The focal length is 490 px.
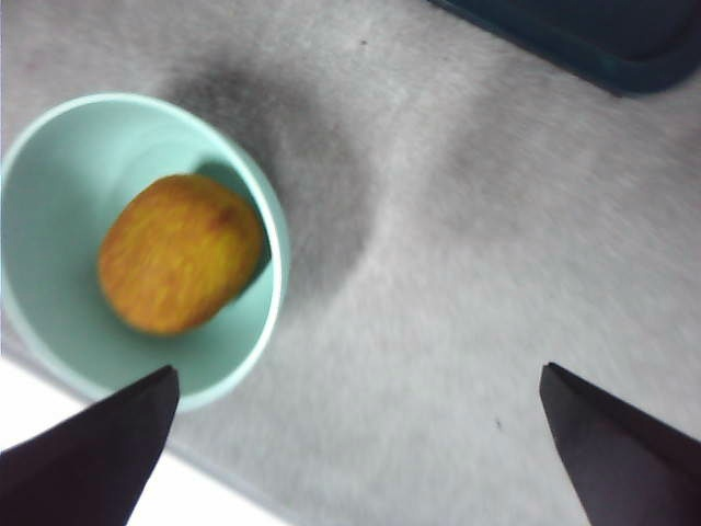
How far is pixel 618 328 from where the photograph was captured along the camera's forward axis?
21.3 cm

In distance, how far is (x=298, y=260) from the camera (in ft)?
0.766

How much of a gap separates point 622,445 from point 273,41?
199 millimetres

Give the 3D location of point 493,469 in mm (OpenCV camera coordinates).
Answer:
(64, 100, 237)

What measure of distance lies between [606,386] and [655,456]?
0.502 feet

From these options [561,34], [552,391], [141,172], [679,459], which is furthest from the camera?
[141,172]

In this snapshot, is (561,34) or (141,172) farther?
(141,172)

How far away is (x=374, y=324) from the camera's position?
23.3 centimetres

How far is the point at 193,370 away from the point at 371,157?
11.9 centimetres

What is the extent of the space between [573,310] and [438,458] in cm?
9.6

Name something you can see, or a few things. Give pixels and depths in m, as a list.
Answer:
- flat dark rectangular plate (597, 37): 0.189 m
- orange fruit (177, 252): 0.194 m
- teal bowl (66, 144): 0.193 m

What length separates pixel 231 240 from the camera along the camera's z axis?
0.197 m

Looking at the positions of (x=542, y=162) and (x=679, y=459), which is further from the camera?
(x=542, y=162)

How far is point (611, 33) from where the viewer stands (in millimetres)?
188

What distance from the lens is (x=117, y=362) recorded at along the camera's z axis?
214mm

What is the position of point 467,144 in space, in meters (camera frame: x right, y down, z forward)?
(0.046, -0.050, 0.209)

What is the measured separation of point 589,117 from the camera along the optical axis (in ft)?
0.652

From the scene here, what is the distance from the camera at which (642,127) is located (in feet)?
0.643
